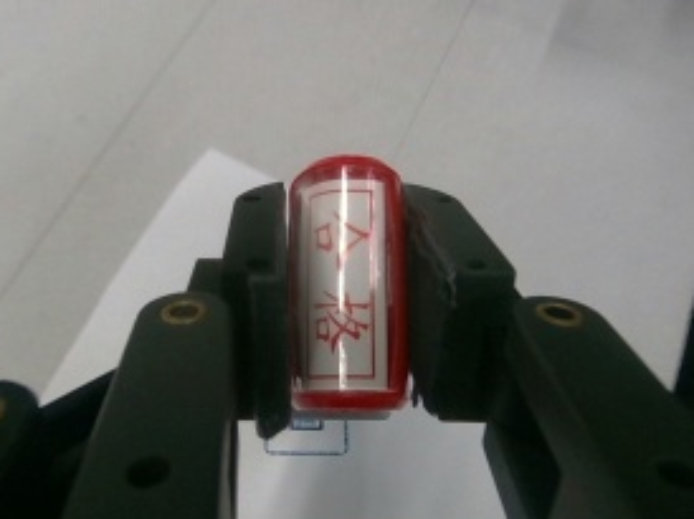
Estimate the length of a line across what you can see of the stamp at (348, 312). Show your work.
Physical span ≈ 5.0 cm
Opposite edges: (344, 155), (351, 418)
Apparent span = √((351 − 344)² + (418 − 155)²) = 263 px
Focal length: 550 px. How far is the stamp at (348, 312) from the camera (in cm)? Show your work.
Depth = focal length × physical span ÷ apparent span = 550 × 5.0 ÷ 263 = 10.5 cm
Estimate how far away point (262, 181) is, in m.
0.19
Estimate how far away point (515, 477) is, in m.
0.08
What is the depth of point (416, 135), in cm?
19.7
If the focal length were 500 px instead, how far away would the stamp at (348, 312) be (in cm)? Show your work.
Depth = focal length × physical span ÷ apparent span = 500 × 5.0 ÷ 263 = 9.5 cm
